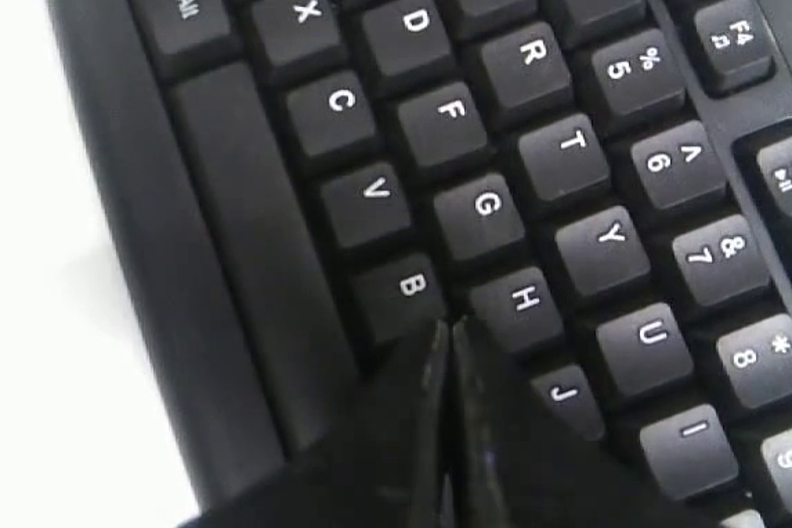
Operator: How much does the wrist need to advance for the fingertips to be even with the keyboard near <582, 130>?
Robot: 24 millimeters.
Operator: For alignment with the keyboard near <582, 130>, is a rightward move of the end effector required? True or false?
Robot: True.
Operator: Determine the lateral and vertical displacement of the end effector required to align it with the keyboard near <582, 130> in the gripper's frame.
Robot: Right 25 millimeters / up 44 millimeters.
